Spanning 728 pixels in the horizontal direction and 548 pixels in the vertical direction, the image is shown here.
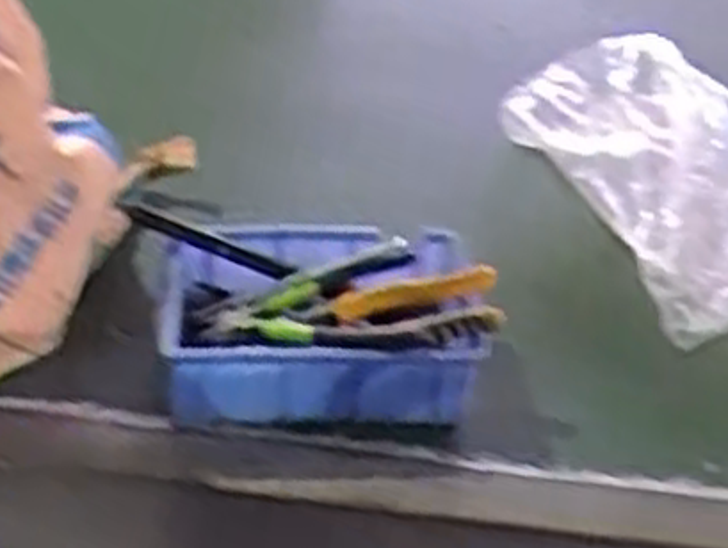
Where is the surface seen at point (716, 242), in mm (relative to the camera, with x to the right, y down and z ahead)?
(265, -23, 927)

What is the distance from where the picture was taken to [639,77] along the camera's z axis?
3.569ft

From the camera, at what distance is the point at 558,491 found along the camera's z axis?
0.767 meters

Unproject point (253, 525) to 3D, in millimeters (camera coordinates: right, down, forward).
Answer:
(-64, 147, 742)

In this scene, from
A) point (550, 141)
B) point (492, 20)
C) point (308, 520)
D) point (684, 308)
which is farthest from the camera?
point (492, 20)

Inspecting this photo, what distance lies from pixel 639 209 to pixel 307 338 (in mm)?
355

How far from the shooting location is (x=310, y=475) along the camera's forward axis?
2.471ft

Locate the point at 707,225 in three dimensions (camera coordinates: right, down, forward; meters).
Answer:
(0.260, -0.037, 0.935)

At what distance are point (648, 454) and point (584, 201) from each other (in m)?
0.280

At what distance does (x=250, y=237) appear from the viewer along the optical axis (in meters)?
0.841

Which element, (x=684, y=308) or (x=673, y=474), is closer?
(x=673, y=474)

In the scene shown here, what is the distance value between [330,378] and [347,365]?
0.048ft

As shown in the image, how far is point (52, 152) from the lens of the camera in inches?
28.35

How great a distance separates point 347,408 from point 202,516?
0.361ft

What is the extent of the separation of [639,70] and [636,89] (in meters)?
0.018

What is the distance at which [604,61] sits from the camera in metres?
1.100

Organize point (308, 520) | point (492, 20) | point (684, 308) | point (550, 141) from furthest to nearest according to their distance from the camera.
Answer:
point (492, 20) → point (550, 141) → point (684, 308) → point (308, 520)

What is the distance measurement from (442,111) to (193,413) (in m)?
0.490

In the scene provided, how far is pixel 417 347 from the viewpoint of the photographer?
2.507 feet

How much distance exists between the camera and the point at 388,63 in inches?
48.02

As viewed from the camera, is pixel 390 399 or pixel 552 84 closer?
pixel 390 399

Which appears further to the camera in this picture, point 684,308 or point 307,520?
point 684,308

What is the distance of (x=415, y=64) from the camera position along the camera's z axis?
1.206 meters
